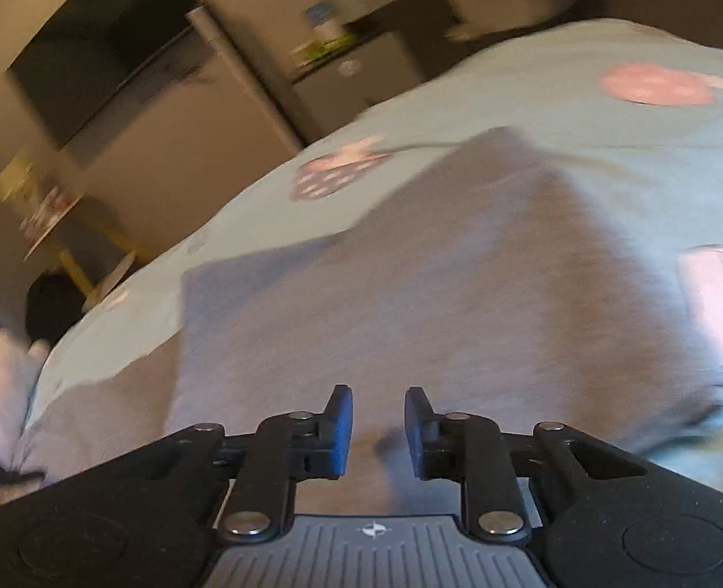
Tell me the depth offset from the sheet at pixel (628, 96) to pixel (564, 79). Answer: Pixel (564, 79) is more remote from the camera than the sheet at pixel (628, 96) by 79 millimeters.
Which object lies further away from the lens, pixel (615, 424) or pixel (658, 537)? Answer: As for pixel (615, 424) and pixel (658, 537), the farther away is pixel (615, 424).
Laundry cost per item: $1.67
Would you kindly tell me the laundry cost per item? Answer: The laundry cost per item is $1.67.
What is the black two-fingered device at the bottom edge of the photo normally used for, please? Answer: Gripping and picking up objects
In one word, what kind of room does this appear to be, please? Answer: Bedroom
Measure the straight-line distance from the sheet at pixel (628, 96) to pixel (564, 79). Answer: The direct distance between the sheet at pixel (628, 96) and pixel (564, 79) works out to 97 millimeters.
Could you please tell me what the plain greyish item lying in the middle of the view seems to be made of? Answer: Soft woven fabric
